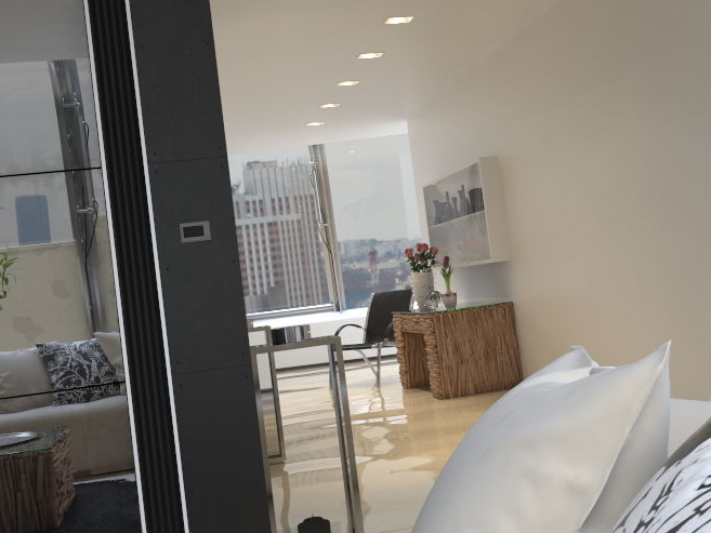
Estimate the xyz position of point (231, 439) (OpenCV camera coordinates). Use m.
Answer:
(-0.45, 0.63, 3.54)

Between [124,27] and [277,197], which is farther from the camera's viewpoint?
[277,197]

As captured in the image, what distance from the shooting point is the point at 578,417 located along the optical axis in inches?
38.4

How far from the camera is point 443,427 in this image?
672cm

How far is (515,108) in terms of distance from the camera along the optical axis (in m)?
7.81

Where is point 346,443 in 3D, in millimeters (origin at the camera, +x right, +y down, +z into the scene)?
(-32, 673, 3668)

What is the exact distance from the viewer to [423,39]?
24.4 feet

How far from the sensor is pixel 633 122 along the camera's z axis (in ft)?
19.5

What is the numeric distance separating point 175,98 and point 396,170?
9.94m

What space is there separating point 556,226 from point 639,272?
4.14ft

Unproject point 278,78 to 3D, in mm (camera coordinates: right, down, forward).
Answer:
(-657, -1613, 8200)

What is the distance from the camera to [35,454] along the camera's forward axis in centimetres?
340

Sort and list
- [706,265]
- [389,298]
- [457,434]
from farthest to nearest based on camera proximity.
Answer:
[389,298]
[457,434]
[706,265]

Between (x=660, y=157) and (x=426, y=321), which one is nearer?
(x=660, y=157)

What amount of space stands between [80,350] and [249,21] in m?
3.54

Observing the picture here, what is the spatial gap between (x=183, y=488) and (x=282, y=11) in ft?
12.2

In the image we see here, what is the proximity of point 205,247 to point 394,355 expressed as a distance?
412 inches

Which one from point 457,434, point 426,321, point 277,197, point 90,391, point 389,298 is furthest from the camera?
point 277,197

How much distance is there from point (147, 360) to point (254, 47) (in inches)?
161

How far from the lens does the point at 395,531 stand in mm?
4103

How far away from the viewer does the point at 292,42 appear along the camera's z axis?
708 centimetres

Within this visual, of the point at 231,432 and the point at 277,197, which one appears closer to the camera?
the point at 231,432

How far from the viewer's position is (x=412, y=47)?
25.0 ft
